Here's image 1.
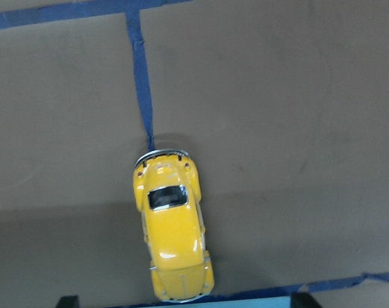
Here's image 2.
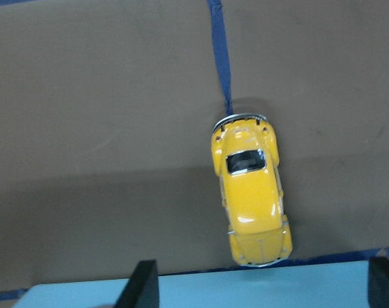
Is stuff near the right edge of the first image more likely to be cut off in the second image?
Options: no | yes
yes
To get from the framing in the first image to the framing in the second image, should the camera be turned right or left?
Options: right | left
left
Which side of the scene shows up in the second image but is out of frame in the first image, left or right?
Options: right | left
left
